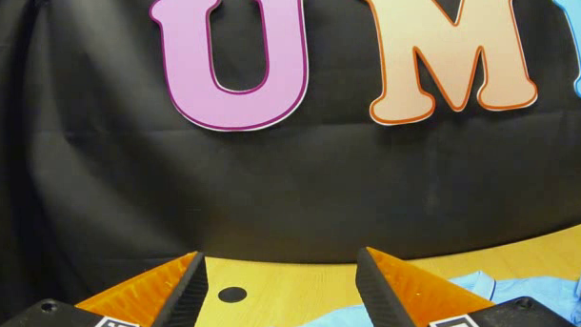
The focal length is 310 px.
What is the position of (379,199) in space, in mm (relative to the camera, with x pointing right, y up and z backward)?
(155, -74, -514)

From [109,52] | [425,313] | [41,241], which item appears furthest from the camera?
[41,241]

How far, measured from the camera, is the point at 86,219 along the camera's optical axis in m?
0.579

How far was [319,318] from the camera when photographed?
0.414 metres

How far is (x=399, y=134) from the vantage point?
474 mm

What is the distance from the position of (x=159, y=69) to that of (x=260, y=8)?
225 mm

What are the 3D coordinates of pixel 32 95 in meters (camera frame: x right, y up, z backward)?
(-0.639, 0.163, -0.536)

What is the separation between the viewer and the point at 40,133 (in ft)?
1.798

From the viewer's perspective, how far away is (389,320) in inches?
3.79

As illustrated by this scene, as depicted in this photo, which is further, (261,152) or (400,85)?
(261,152)

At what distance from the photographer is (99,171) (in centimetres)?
56.8

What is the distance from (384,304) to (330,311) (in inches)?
15.22

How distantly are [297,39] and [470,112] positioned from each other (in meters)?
0.321

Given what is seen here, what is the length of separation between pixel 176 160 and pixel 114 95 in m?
0.201

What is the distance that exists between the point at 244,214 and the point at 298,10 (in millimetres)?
419

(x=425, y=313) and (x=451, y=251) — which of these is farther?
(x=451, y=251)

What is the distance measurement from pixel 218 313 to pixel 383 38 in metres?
0.576

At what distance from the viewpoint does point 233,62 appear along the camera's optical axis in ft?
1.590

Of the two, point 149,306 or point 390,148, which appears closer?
point 149,306

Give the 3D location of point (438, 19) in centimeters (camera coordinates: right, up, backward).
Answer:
(25.5, 26.7, -41.7)

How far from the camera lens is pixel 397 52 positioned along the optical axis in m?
0.441

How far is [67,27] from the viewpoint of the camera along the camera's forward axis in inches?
20.37

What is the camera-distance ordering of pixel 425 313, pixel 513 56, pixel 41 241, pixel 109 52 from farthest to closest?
pixel 41 241, pixel 109 52, pixel 513 56, pixel 425 313
